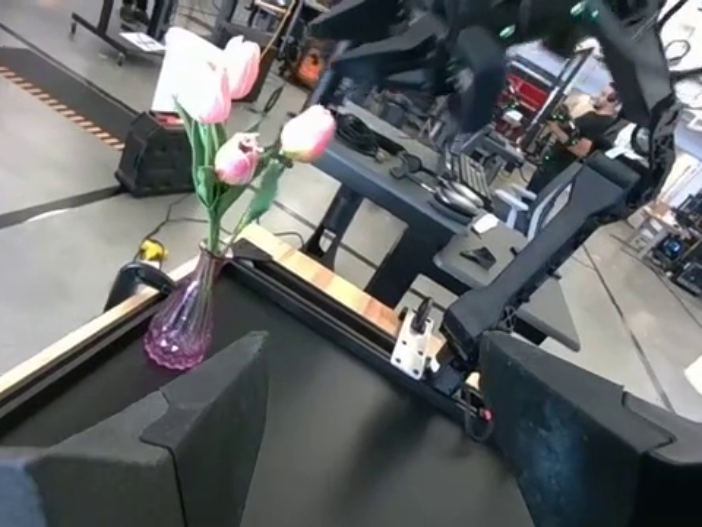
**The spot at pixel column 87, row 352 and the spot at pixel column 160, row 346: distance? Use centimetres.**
7.0

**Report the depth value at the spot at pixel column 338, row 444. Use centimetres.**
53.8

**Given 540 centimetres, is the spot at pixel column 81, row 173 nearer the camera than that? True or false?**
true

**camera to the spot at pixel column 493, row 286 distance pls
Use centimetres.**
65.4

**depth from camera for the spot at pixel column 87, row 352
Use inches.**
18.0

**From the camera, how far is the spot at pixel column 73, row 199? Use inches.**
80.7

